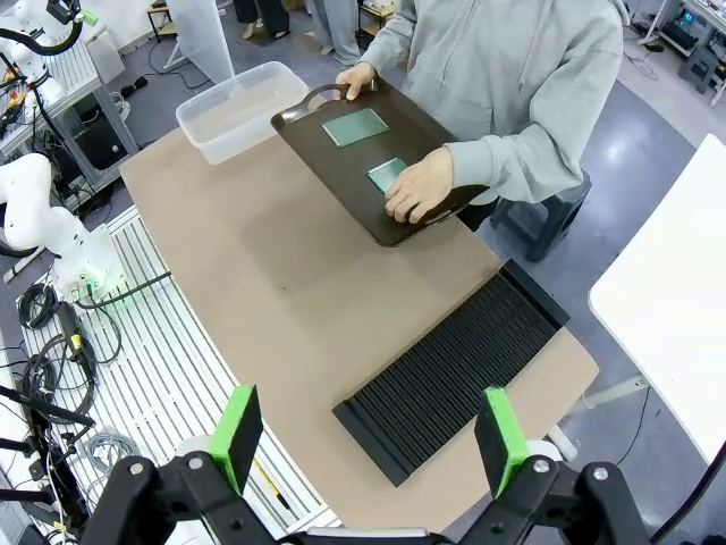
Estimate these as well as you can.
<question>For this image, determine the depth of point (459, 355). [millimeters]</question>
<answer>Around 756 millimeters.</answer>
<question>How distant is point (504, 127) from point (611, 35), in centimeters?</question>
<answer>Around 30.1 centimeters.</answer>
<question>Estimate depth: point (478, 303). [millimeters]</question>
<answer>Around 800 millimeters.</answer>
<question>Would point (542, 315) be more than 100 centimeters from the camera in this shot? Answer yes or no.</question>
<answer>No.</answer>
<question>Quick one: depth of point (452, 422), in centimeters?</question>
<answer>Around 70.3 centimeters.</answer>
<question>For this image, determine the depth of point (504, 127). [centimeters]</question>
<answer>Around 75.0 centimeters.</answer>
